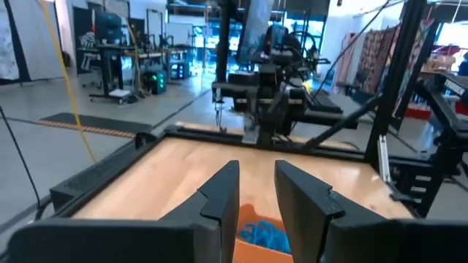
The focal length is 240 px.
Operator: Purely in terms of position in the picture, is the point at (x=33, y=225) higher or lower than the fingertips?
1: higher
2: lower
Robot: 2
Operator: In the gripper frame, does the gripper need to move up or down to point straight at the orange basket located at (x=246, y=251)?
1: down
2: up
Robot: 1
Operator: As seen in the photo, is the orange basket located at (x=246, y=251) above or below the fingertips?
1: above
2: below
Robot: 2
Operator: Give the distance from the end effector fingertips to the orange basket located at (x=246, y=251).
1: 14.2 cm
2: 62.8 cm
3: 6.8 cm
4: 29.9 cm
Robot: 4
